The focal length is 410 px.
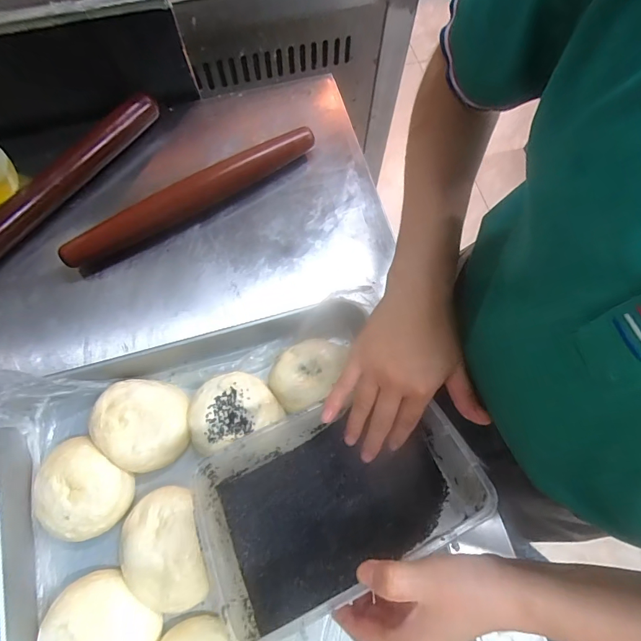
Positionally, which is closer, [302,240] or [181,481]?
[181,481]

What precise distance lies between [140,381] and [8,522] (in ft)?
0.58

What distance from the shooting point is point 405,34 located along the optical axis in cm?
70.0

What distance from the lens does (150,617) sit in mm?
388

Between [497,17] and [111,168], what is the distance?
0.53 metres

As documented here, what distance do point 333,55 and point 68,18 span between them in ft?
1.32

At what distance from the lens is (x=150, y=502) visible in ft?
1.32

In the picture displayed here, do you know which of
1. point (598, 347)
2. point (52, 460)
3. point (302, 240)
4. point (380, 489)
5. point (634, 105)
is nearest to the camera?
point (634, 105)

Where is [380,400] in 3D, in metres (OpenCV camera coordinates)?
(0.051, 0.067, 0.340)

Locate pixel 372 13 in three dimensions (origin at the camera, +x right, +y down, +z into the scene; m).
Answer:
(0.083, -0.490, 0.647)

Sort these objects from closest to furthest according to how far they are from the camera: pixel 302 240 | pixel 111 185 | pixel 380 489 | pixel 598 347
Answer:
pixel 598 347
pixel 380 489
pixel 302 240
pixel 111 185

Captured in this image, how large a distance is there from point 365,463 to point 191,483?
0.20 m

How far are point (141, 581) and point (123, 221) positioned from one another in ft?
1.30

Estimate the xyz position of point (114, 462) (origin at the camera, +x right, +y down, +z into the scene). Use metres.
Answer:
(-0.209, 0.144, 0.411)

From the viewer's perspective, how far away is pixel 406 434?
14.16 inches

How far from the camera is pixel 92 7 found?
468 mm

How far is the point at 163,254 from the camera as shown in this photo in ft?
1.74

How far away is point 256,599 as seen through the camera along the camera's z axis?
31.5 centimetres

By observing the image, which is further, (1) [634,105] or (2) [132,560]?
(2) [132,560]

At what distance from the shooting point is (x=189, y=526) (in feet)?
1.28

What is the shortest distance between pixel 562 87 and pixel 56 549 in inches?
22.15

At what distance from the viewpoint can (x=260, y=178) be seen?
54.9cm

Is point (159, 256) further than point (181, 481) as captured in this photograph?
Yes
